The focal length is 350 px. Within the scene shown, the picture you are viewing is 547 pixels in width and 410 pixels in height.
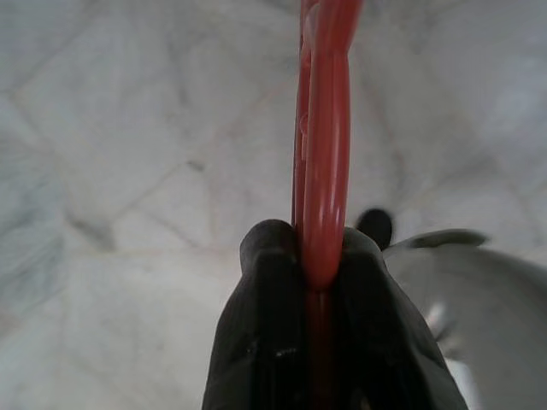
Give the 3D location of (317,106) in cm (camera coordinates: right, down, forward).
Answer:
(0.8, -1.9, 6.6)

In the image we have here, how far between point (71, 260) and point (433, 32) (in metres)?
0.813

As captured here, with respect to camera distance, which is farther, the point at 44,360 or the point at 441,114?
the point at 44,360

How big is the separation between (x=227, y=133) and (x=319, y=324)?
60.3 cm

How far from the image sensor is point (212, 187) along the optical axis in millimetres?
653

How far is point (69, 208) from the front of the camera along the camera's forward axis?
2.285ft

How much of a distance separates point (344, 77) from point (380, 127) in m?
0.583

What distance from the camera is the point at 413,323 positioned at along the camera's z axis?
60 mm

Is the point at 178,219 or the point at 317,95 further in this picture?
the point at 178,219

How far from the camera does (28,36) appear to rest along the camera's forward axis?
79.9cm

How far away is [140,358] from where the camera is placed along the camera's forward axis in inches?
27.77

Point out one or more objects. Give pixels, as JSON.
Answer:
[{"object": "floor", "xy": [128, 171]}, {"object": "red hanger", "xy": [325, 128]}]

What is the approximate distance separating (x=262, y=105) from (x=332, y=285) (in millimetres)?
596

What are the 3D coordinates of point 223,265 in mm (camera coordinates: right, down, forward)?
(-102, 114, 665)

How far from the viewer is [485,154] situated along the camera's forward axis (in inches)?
23.70

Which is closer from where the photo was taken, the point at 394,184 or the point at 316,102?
the point at 316,102

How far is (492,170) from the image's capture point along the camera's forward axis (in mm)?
603

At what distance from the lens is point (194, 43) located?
0.633m
